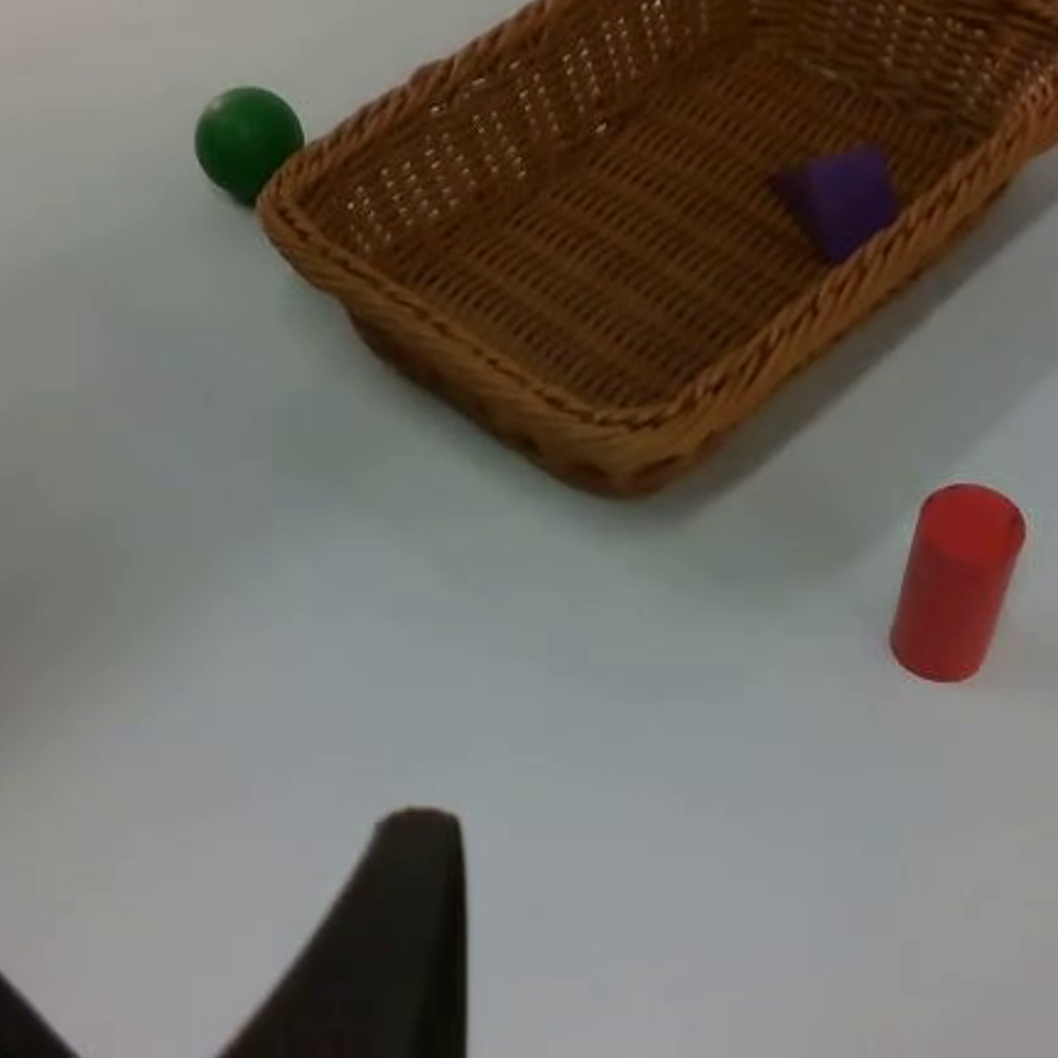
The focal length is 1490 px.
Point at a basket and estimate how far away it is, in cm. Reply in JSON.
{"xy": [548, 224], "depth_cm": 59.6}
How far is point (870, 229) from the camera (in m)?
0.552
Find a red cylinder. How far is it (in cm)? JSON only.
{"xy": [968, 541], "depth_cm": 41.2}
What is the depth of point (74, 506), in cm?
51.0
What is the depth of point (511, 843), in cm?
42.3
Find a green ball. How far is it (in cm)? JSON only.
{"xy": [249, 131], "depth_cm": 60.5}
